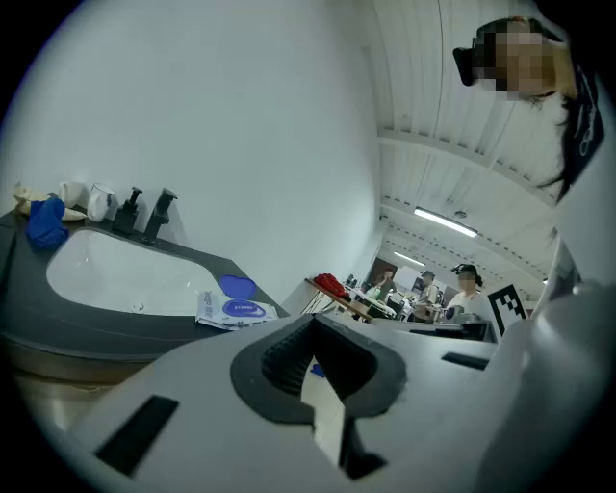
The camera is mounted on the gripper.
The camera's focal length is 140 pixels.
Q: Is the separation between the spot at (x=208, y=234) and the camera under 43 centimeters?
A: No.
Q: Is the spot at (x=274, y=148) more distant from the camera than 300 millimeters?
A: Yes.
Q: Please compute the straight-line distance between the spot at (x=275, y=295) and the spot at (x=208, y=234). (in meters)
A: The distance is about 0.794 meters.
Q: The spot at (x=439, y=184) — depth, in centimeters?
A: It's 191.8 centimeters away.
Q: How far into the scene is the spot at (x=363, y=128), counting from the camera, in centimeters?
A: 131.4 centimeters, roughly.
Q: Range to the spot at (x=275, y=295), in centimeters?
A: The depth is 118.1 centimeters.
